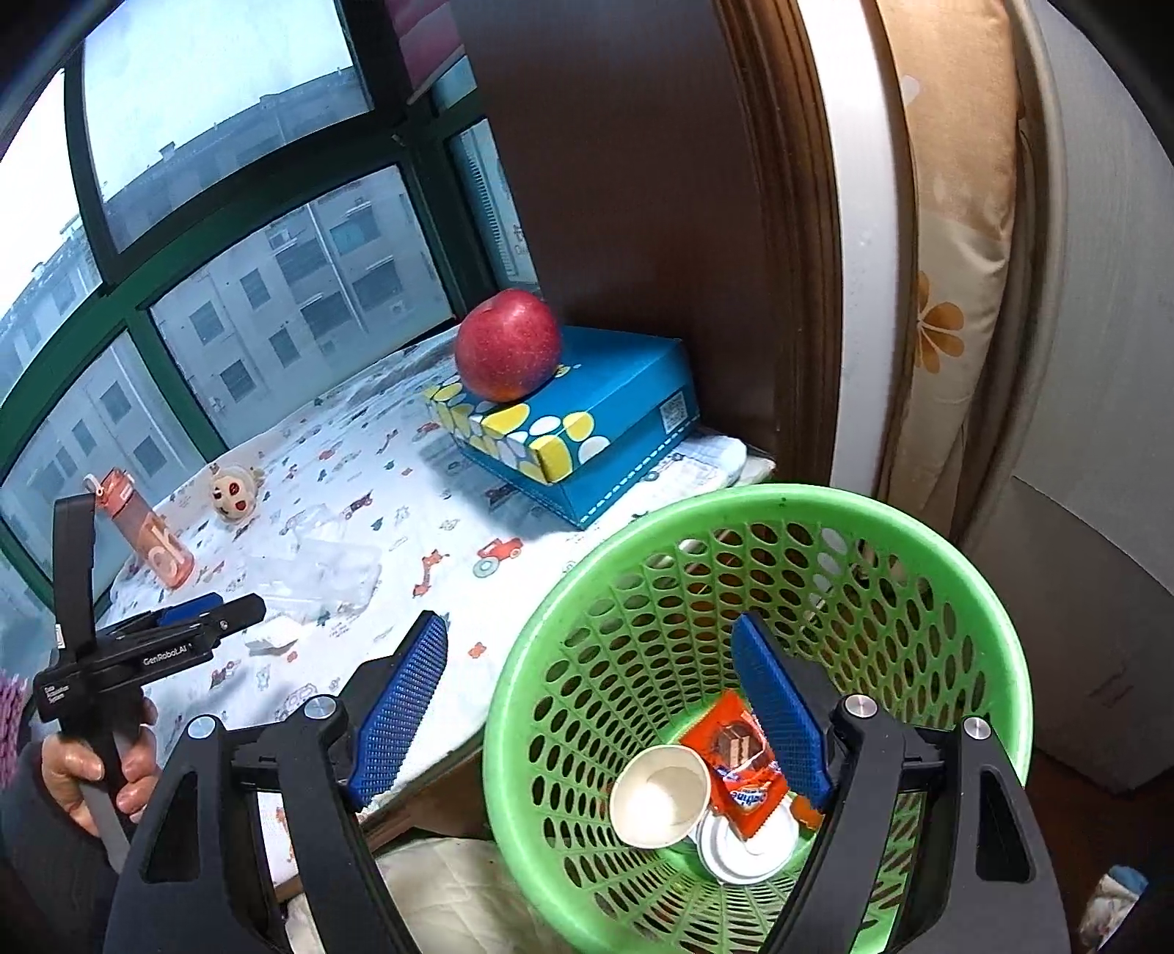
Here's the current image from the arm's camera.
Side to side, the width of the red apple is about 85 mm.
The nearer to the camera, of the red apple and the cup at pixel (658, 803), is the cup.
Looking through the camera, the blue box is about 318 mm away.
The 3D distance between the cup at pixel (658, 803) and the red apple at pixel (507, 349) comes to 341 mm.
